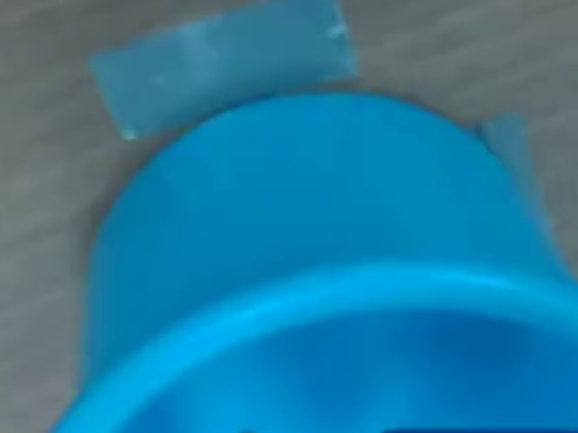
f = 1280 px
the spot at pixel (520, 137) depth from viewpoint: 23 centimeters.
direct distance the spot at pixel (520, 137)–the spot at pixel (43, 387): 10 centimeters.
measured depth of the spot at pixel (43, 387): 25 centimeters.
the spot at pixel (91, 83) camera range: 22 centimeters.
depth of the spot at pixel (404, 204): 18 centimeters.
